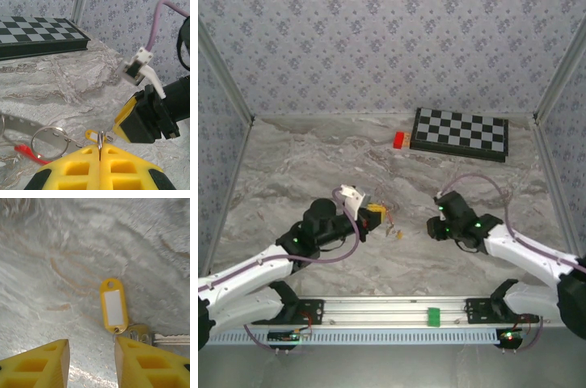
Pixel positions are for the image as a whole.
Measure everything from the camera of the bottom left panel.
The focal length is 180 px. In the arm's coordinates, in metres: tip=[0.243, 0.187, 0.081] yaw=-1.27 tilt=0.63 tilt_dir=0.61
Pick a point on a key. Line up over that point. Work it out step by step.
Key: pixel (170, 340)
Going straight down, the gripper lands at: (108, 331)
Error right in the picture ≈ 0.051 m
Error up in the picture ≈ -0.007 m
Picture right, in the arm's axes = (cos(yaw), sin(yaw)) = (cos(-1.27), sin(-1.27)) = (0.296, -0.955)
Picture up, in the arm's axes = (-sin(yaw), cos(yaw)) = (0.955, 0.296)
Move = error right × picture right + error up × picture up = 0.051 × (0.296, -0.955) + (-0.007) × (0.955, 0.296) = (0.008, -0.051) m
Target = tip + move = (0.243, 0.187) + (0.008, -0.051) = (0.251, 0.136) m
Distance to move = √(0.008² + (-0.051)²) = 0.052 m
Lined up before the move (within 0.02 m)? 0.052 ≥ 0.02, so no
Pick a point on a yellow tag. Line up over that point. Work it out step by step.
Yellow tag: pixel (114, 306)
Going straight down, the gripper lands at: (108, 331)
Error right in the picture ≈ 0.006 m
Error up in the picture ≈ 0.022 m
Picture right, in the arm's axes = (cos(yaw), sin(yaw)) = (cos(-1.27), sin(-1.27)) = (0.296, -0.955)
Picture up, in the arm's axes = (-sin(yaw), cos(yaw)) = (0.955, 0.296)
Move = error right × picture right + error up × picture up = 0.006 × (0.296, -0.955) + 0.022 × (0.955, 0.296) = (0.023, 0.001) m
Target = tip + move = (0.243, 0.187) + (0.023, 0.001) = (0.266, 0.188) m
Distance to move = √(0.023² + 0.001²) = 0.023 m
Lined up before the move (within 0.02 m)? 0.023 ≥ 0.02, so no
